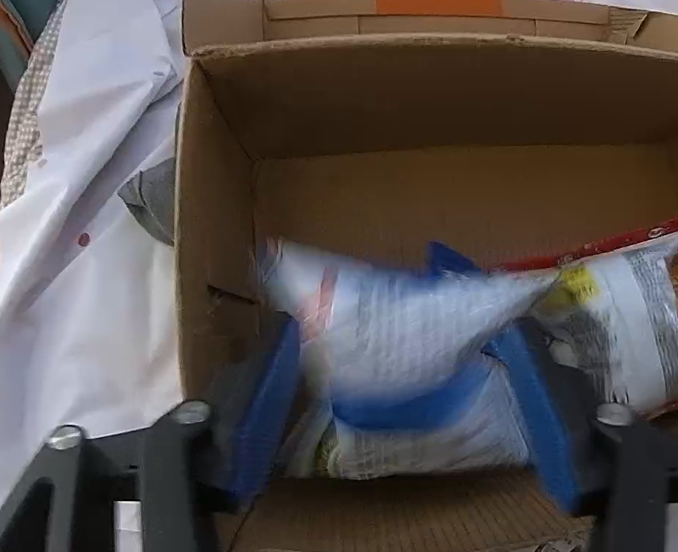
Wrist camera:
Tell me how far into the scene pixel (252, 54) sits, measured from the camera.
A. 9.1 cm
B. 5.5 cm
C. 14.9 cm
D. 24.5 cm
C
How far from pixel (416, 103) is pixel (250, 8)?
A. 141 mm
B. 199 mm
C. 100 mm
A
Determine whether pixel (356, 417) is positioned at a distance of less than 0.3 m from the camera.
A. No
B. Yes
B
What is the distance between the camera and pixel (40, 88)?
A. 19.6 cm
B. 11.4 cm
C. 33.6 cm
C
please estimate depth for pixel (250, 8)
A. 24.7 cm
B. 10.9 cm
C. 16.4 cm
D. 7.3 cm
A
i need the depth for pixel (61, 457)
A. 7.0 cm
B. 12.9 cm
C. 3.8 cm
A
